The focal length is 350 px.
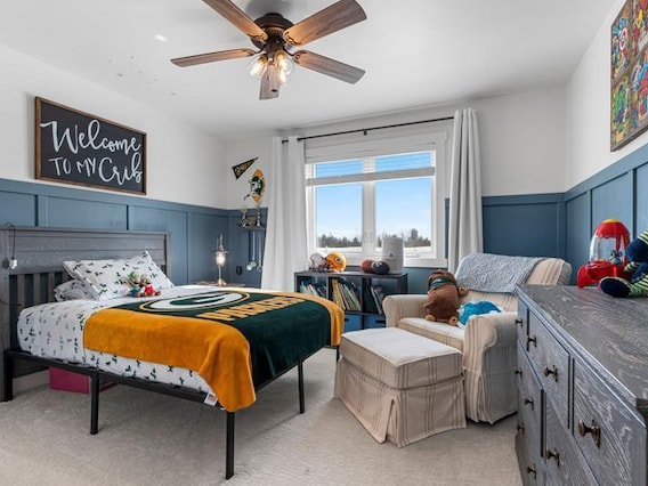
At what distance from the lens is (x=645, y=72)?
155cm

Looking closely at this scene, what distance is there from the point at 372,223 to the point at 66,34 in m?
2.92

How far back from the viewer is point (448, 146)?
3464mm

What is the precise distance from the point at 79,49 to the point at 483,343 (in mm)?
3251

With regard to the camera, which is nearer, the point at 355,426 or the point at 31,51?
the point at 355,426

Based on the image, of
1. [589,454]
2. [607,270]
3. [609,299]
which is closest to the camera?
[589,454]

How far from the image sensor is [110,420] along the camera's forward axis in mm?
2074

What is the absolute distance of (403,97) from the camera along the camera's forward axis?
10.6ft

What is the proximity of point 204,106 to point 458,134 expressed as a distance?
2.47m

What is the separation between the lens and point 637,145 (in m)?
1.70

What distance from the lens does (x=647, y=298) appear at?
121 centimetres

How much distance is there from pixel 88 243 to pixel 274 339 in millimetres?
2055

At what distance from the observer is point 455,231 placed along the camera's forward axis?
10.8 ft

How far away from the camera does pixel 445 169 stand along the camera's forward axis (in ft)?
11.4

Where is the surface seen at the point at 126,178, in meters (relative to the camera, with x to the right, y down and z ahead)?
(-1.81, -0.59, 3.22)

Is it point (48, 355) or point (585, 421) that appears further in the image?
point (48, 355)

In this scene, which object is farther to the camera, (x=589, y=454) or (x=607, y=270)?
(x=607, y=270)

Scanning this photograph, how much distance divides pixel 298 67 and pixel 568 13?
69.1 inches

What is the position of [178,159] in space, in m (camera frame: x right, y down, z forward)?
(-1.59, -0.92, 3.84)

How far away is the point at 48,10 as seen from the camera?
6.68ft

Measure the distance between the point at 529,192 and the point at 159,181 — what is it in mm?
3605

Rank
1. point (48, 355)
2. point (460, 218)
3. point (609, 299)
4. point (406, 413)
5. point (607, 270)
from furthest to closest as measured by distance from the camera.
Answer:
1. point (460, 218)
2. point (48, 355)
3. point (406, 413)
4. point (607, 270)
5. point (609, 299)

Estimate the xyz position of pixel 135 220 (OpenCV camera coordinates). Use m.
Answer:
(-1.79, -0.21, 3.34)
